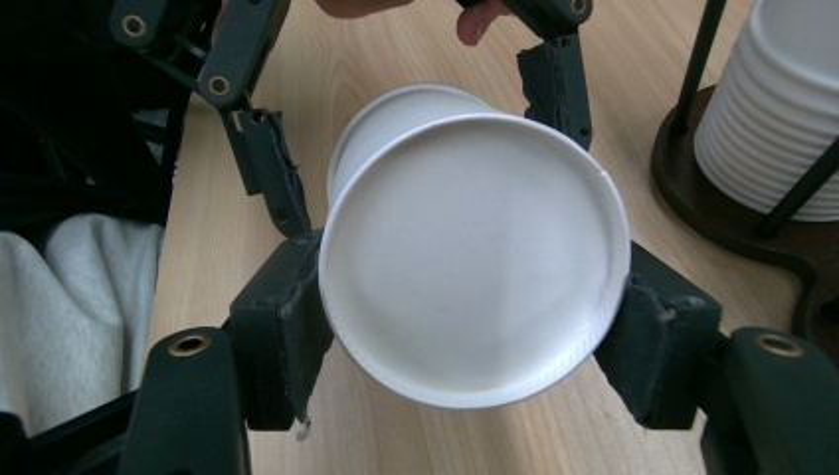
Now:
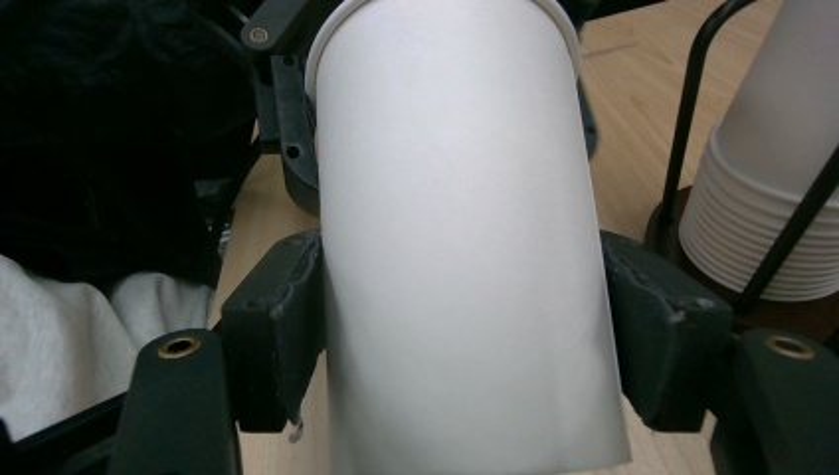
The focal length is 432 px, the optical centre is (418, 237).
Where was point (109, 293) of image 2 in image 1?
[42, 242]
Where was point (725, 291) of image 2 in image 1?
[746, 212]
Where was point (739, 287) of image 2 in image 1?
[764, 208]
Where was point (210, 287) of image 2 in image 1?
[161, 226]
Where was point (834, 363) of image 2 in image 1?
on the gripper
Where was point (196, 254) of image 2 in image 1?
[141, 191]
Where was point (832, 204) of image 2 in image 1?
out of view
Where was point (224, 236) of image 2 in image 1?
[172, 169]
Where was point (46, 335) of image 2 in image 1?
out of view
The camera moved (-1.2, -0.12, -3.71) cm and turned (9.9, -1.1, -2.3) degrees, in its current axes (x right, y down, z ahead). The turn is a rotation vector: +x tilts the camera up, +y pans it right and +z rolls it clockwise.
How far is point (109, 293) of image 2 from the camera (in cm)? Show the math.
Match in image 1: (42, 242)
Lens distortion: small
Corrected for the turn = (42, 242) rotated by (-9.9, 1.1, 2.3) degrees = (50, 302)
Disparity in x = 50 - 109 = -59 px
Pixels from centre = 50 - 418 = -368 px
Depth = (focal length · move right - pixels from centre · move ahead) / disparity = (432 · (-1.2) - (-368) · (-3.71)) / (-59) = (-518.4 - 1365.28) / (-59) = -1883.68 / (-59) = 31.9 cm
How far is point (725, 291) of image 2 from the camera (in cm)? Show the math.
Match in image 1: (746, 212)
Lens distortion: small
Corrected for the turn = (746, 212) rotated by (-9.9, 1.1, 2.3) degrees = (761, 301)
Disparity in x = 761 - 725 = 36 px
Pixels from centre = 761 - 418 = 343 px
Depth = (focal length · move right - pixels from centre · move ahead) / disparity = (432 · (-1.2) - 343 · (-3.71)) / 36 = (-518.4 - (-1272.53)) / 36 = 754.13 / 36 = 20.9 cm
